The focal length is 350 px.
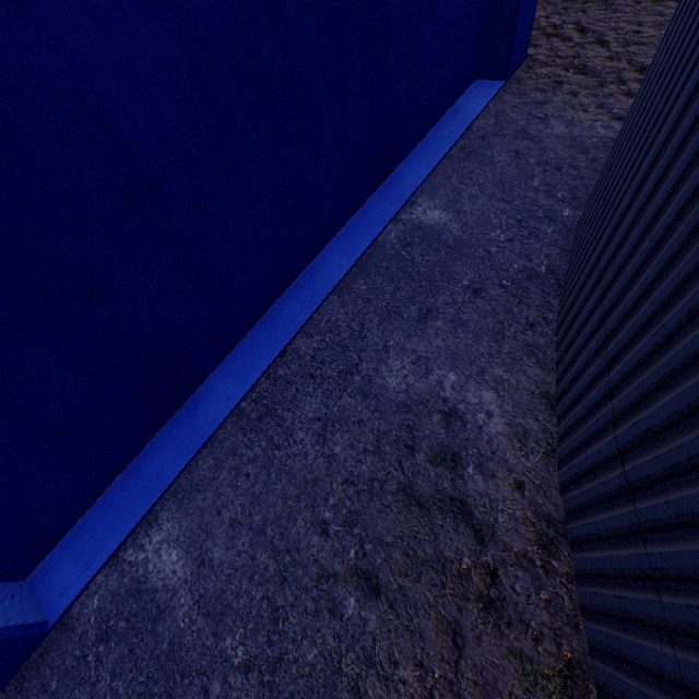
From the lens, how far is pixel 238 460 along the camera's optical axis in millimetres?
3262

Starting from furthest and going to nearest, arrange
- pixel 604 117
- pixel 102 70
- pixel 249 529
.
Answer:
pixel 604 117, pixel 249 529, pixel 102 70

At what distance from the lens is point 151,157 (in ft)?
7.99

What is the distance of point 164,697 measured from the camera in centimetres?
244

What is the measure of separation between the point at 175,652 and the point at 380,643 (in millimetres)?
1515

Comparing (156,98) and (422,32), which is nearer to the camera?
(156,98)

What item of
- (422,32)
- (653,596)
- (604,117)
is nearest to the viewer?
(653,596)

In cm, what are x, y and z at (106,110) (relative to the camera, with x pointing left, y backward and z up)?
(148, -213, 145)

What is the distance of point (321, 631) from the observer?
248 cm

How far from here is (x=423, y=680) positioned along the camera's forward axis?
89.0 inches

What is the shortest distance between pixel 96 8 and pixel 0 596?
404cm

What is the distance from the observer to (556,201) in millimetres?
4336

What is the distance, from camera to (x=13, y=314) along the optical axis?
85.0 inches

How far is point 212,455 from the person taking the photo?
3328 mm

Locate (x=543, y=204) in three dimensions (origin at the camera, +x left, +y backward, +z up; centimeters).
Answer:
(-241, -434, 180)

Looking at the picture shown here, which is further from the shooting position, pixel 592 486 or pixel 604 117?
pixel 604 117

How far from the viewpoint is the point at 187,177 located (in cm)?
270

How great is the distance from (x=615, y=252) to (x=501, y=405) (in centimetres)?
145

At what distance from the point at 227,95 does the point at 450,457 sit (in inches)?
134

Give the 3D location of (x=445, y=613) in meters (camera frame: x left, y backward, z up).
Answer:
(-0.66, -2.42, -1.83)

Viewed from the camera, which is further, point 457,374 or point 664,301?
point 457,374

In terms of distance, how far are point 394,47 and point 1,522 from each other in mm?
5899

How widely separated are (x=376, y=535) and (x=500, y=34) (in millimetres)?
7372
